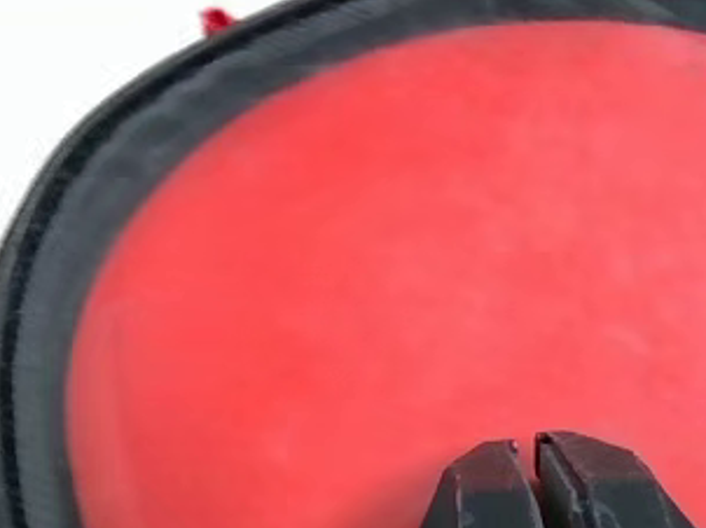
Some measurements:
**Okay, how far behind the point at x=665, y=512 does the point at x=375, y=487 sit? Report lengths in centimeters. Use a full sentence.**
Behind the point at x=665, y=512, at a greater camera distance, sits the point at x=375, y=487, by 3.5 centimetres.

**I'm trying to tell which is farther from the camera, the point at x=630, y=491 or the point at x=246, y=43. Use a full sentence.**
In terms of distance to the camera, between the point at x=630, y=491 and the point at x=246, y=43 the larger belongs to the point at x=246, y=43.

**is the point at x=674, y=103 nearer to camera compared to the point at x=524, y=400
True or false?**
false

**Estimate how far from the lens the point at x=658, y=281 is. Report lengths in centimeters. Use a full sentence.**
The camera sees the point at x=658, y=281 at a depth of 12.9 centimetres.

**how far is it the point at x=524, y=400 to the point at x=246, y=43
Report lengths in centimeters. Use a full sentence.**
The actual distance between the point at x=524, y=400 and the point at x=246, y=43 is close to 7.7 centimetres.

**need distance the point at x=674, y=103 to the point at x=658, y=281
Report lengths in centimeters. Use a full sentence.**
The distance from the point at x=674, y=103 to the point at x=658, y=281 is 4.1 centimetres.

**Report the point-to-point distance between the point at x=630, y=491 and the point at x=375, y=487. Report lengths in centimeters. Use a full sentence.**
In the real scene, the point at x=630, y=491 and the point at x=375, y=487 are separated by 3.8 centimetres, point to point.

